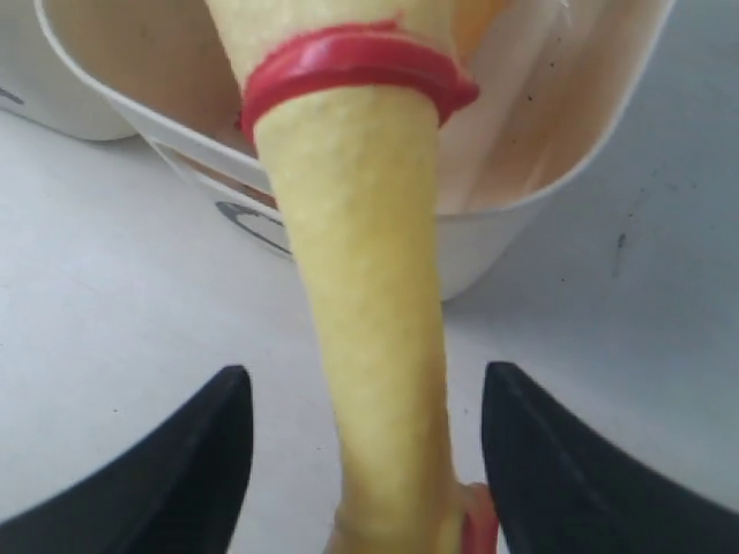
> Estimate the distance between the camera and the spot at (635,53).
16.8 centimeters
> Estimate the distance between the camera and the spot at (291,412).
27.0 centimeters
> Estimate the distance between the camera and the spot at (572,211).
29.8 centimeters
